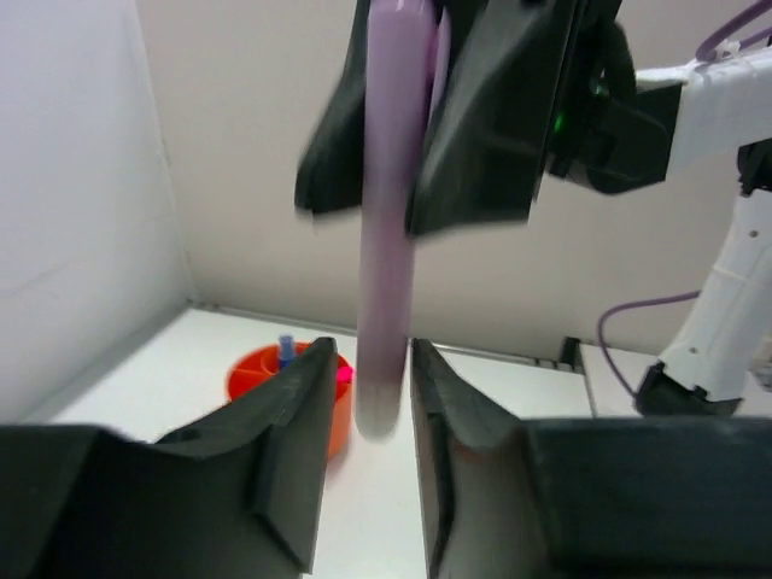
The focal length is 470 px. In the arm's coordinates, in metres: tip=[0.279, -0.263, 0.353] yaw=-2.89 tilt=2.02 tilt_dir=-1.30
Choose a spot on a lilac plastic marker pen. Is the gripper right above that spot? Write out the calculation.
Lilac plastic marker pen: pixel (401, 24)
Spot straight below the gripper: (370, 347)
Error right in the image ≈ 0.007 m
Error up in the image ≈ -0.014 m (measured parallel to the ground, though from here the point appears above the landing spot)
Image right, in the arm's axes = (cos(yaw), sin(yaw)) = (cos(-2.89), sin(-2.89)) = (-0.969, -0.249)
Image up, in the arm's axes = (-sin(yaw), cos(yaw)) = (0.249, -0.969)
Move = error right * image right + error up * image up = 0.007 * (-0.969, -0.249) + (-0.014) * (0.249, -0.969) = (-0.010, 0.012) m
Goal = tip + move = (0.279, -0.263) + (-0.010, 0.012) = (0.269, -0.251) m
Length of the move = sqrt((-0.010)^2 + 0.012^2) = 0.016 m
Lined up (within 0.02 m)? 0.016 < 0.02, so yes
